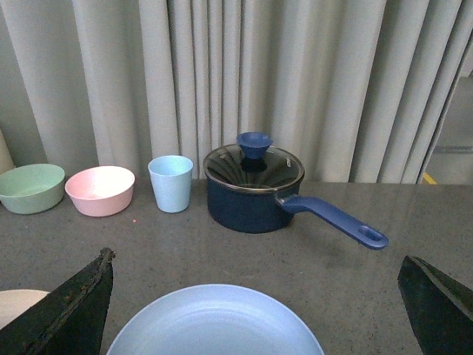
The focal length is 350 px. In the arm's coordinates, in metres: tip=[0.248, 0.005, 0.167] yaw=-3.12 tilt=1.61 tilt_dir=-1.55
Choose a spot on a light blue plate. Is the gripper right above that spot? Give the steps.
Light blue plate: at (215, 344)
Spot straight below the gripper: below the picture
Error right in the picture: about -0.025 m
Error up in the picture: about 0.184 m
Picture right, in the arm's axes = (cos(yaw), sin(yaw)) = (cos(-3.12), sin(-3.12)) = (-1.000, -0.022)
Picture up, in the arm's axes = (-sin(yaw), cos(yaw)) = (0.022, -1.000)
Move = error right * picture right + error up * picture up = -0.025 * (-1.000, -0.022) + 0.184 * (0.022, -1.000) = (0.029, -0.183) m
New position = tip + move = (0.248, 0.005) + (0.029, -0.183) = (0.277, -0.178) m
Distance to move = sqrt(0.029^2 + (-0.183)^2) = 0.185 m
Lined up (within 0.02 m)? 0.185 >= 0.02, so no
